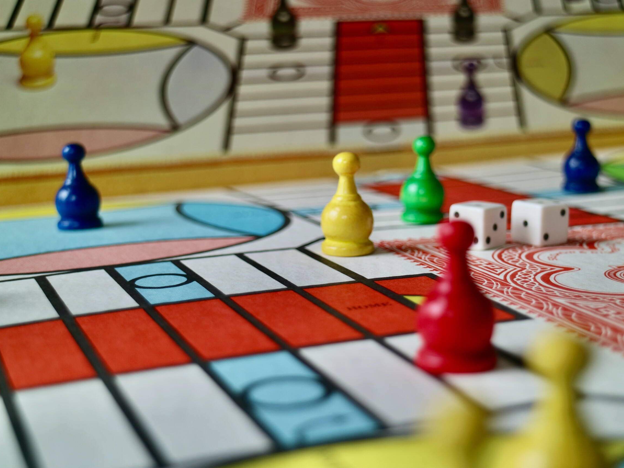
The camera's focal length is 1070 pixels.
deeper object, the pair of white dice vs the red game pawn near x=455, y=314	the pair of white dice
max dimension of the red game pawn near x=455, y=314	2.7 centimeters
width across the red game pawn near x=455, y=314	1.3 centimeters
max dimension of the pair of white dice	3.0 centimeters
